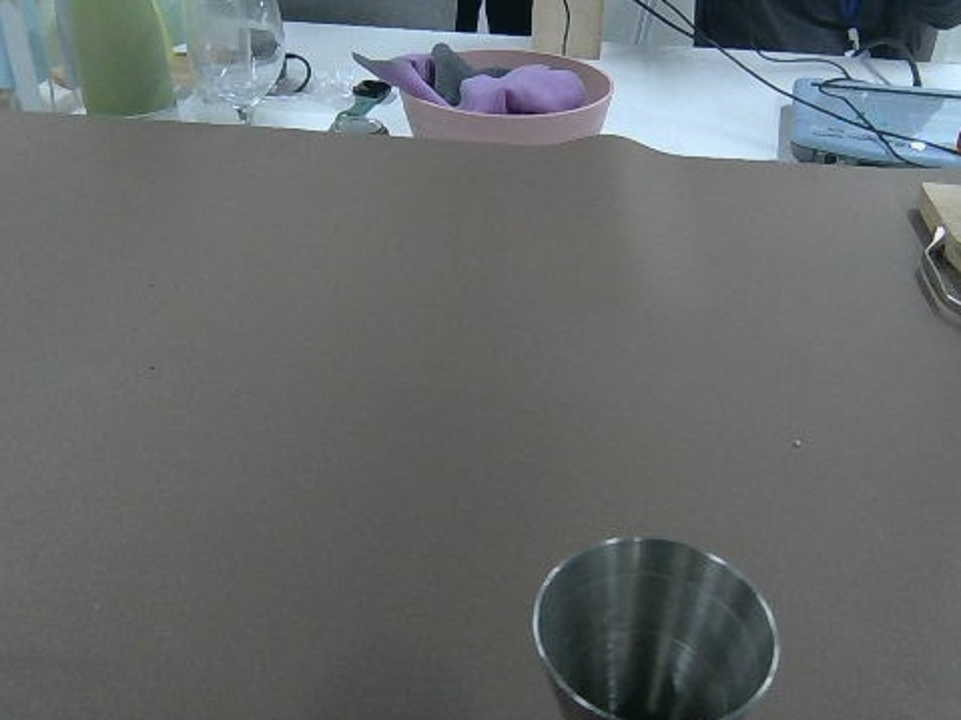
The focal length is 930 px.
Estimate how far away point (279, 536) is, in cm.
35.4
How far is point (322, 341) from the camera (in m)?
0.467
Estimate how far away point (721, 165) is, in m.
0.687
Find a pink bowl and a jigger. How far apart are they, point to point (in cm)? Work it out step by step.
Pink bowl: pixel (432, 119), depth ≈ 78.8 cm
Jigger: pixel (657, 638), depth ≈ 20.5 cm
Difference across the image ≈ 29.0 cm
Depth difference = 78.8 - 20.5 = 58.3 cm
Straight-line distance = √(difference across the image² + depth difference²) = √(29.0² + 58.3²) = 65.1 cm
